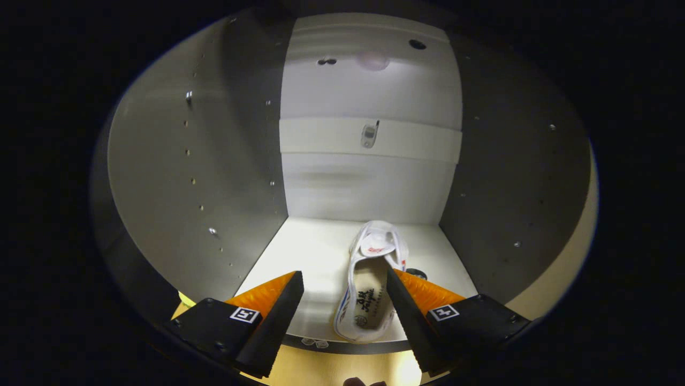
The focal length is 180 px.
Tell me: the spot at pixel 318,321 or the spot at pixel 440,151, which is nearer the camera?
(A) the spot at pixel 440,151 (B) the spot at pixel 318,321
(B) the spot at pixel 318,321
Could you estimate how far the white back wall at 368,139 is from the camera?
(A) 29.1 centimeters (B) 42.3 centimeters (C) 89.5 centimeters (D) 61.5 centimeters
(A) 29.1 centimeters
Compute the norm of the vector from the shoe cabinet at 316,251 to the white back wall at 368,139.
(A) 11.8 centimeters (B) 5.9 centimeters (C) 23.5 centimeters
(C) 23.5 centimeters
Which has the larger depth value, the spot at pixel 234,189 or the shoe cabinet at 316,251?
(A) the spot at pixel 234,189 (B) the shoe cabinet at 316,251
(B) the shoe cabinet at 316,251
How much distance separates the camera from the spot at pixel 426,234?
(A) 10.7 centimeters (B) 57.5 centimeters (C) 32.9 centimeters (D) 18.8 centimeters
(C) 32.9 centimeters
